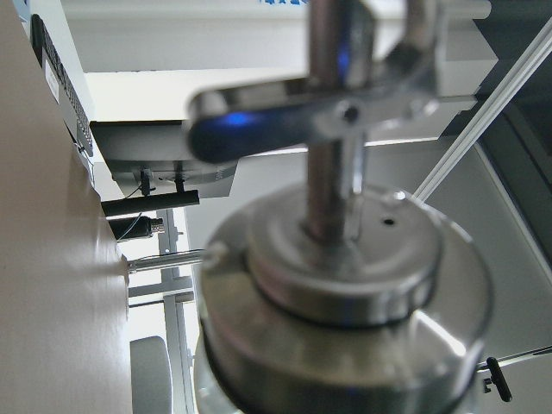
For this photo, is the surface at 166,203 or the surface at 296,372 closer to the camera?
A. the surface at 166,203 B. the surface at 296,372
B
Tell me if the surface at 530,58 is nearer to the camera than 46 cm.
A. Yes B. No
B
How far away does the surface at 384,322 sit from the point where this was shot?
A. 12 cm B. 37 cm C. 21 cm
A
